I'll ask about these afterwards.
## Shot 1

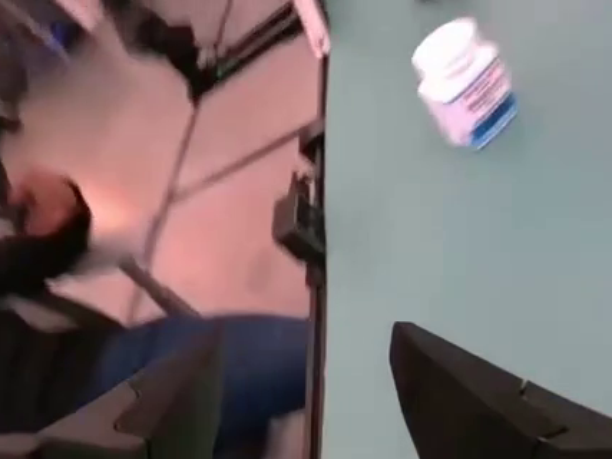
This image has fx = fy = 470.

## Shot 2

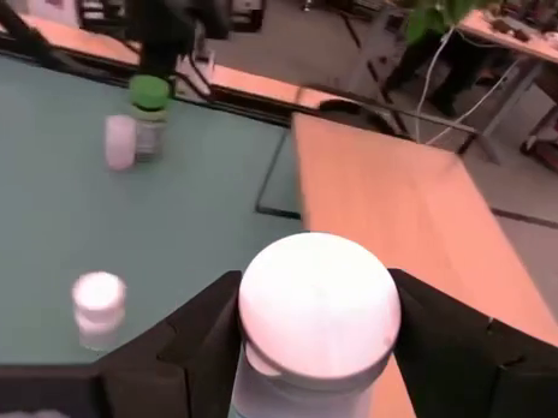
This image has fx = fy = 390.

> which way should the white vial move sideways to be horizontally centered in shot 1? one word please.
Left
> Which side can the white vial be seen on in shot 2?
Left
